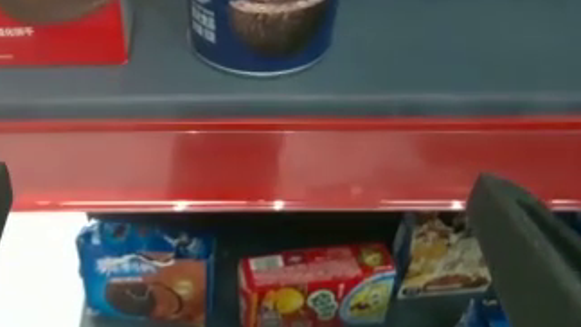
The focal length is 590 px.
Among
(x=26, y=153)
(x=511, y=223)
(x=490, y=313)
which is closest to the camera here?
(x=511, y=223)

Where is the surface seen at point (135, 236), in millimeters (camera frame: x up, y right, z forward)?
(-72, -154, 568)

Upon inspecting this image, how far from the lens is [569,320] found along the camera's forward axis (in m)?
0.099

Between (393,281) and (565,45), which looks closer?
(565,45)

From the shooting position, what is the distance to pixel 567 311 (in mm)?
100

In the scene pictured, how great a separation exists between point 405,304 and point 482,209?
543mm

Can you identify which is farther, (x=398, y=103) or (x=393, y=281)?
(x=393, y=281)

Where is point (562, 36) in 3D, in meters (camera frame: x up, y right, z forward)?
(0.057, 0.123, 0.300)

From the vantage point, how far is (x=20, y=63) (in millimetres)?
253

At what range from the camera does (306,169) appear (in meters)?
0.257

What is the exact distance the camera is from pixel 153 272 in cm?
56.7

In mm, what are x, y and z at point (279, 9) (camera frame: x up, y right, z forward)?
(61, -5, 245)

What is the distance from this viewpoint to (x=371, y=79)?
0.268 meters

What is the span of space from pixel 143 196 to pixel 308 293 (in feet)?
1.173

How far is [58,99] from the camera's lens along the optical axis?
24.1cm

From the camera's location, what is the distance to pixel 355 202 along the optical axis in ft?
0.868

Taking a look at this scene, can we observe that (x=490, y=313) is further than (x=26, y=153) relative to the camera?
Yes

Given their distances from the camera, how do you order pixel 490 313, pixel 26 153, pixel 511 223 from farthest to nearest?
pixel 490 313 > pixel 26 153 > pixel 511 223

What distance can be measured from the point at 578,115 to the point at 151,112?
17.9 cm

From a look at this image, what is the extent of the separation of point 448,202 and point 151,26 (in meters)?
0.161

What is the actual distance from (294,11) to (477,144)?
0.095m

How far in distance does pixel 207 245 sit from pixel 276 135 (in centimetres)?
34.0

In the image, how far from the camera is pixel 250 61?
0.851ft
